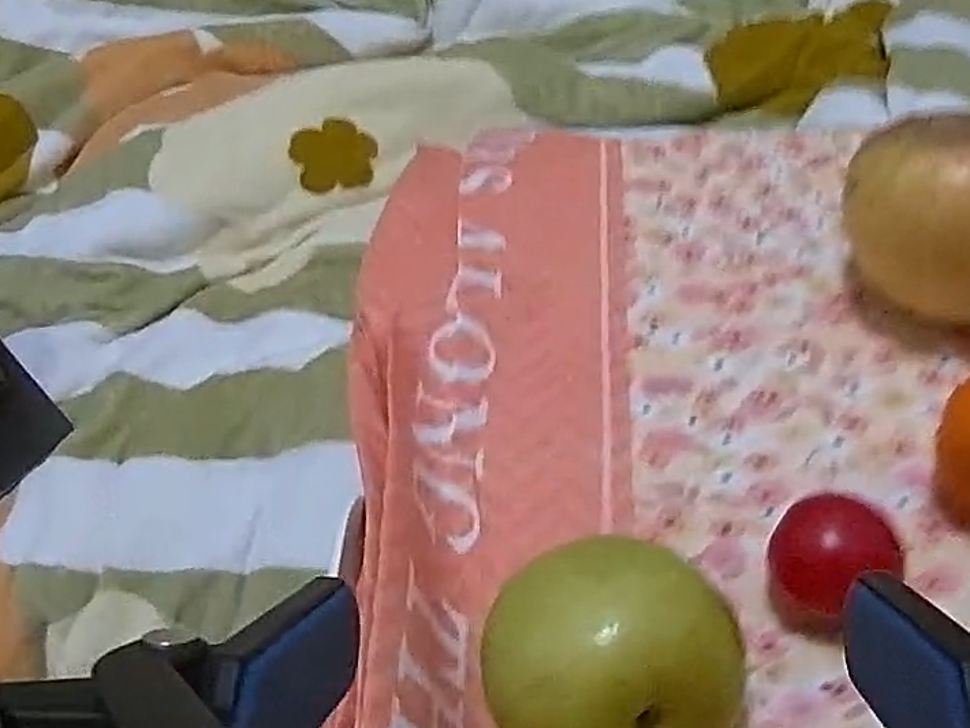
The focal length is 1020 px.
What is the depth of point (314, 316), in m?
0.66
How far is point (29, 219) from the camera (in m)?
0.73
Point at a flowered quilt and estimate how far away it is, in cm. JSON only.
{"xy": [156, 104], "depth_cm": 79.5}
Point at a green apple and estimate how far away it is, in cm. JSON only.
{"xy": [611, 653], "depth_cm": 18.9}
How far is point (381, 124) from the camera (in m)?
0.75
